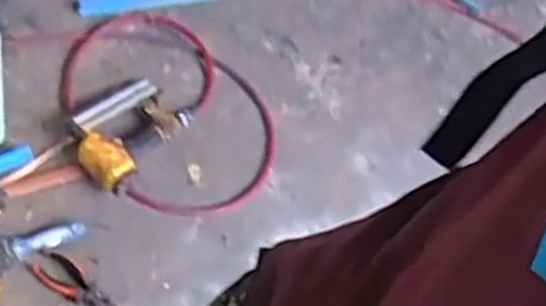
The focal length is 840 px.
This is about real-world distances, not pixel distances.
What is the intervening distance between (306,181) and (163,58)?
36.2 centimetres

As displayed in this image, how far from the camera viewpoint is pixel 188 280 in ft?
4.470

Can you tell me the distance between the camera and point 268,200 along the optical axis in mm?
1480

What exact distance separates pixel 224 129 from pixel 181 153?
0.351 ft

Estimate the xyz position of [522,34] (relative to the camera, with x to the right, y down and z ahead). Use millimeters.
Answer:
(510, -249, 1856)

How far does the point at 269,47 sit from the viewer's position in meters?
1.673

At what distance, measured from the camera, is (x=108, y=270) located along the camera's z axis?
134.3 centimetres

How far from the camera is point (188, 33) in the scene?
161.6cm

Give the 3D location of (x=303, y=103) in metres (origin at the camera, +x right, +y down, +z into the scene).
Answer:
(0.055, -0.095, 1.633)

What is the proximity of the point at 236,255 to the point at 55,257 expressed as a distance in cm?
30.0

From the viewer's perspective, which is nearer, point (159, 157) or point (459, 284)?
point (459, 284)

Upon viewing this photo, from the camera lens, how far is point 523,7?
1870 millimetres

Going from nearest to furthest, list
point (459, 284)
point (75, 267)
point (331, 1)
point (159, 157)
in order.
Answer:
point (459, 284) < point (75, 267) < point (159, 157) < point (331, 1)

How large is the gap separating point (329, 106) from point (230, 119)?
0.642 ft

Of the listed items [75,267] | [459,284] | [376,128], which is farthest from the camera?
[376,128]

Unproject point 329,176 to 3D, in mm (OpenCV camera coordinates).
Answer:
(98, 42, 1557)

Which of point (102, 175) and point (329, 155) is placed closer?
point (102, 175)

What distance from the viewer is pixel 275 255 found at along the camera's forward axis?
25.23 inches

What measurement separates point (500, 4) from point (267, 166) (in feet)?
2.211

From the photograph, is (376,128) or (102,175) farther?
(376,128)

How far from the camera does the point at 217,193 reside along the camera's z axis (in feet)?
4.856

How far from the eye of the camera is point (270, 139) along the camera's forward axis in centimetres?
157.8

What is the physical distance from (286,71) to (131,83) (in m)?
0.311
